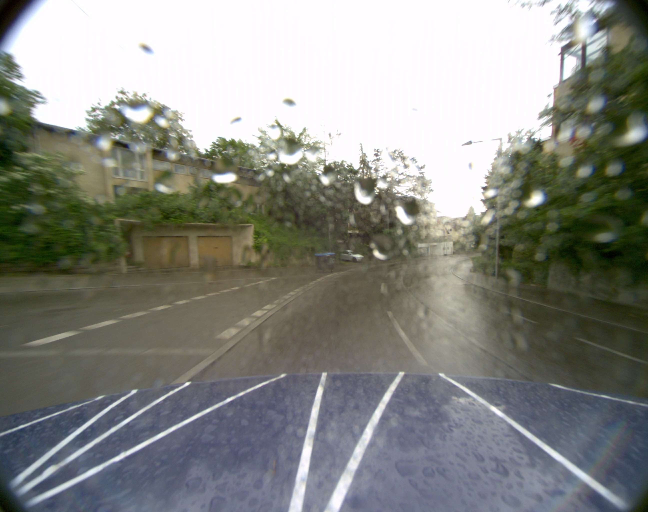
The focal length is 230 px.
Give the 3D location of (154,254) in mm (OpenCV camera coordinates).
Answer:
(-10593, -261, 14074)

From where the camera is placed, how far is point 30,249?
30.4 feet

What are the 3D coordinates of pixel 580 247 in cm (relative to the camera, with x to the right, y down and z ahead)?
(875, -36, 781)

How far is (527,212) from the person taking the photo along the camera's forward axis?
8.65 m

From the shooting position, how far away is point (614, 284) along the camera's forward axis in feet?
21.7

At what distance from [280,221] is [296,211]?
223cm

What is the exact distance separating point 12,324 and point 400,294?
10.1 meters

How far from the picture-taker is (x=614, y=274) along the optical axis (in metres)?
6.69

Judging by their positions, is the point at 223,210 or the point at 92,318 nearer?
the point at 92,318

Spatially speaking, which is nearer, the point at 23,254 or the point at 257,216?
the point at 23,254

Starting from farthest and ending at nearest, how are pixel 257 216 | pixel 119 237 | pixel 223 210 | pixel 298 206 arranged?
1. pixel 298 206
2. pixel 257 216
3. pixel 223 210
4. pixel 119 237

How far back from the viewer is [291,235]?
20.4 metres

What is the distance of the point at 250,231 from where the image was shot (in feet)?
56.4

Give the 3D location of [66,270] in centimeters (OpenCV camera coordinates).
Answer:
(-1125, 52, 988)

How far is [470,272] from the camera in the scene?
15929 millimetres

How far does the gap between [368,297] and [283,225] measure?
16.8 metres

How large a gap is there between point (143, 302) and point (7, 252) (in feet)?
23.8

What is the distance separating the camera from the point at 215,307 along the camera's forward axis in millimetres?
6674

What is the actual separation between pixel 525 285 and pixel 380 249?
2490 cm

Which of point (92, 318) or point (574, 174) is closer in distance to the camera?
point (92, 318)

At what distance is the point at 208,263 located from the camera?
16274mm

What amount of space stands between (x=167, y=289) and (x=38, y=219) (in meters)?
6.66

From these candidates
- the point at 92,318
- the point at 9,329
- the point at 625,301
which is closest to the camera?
the point at 9,329
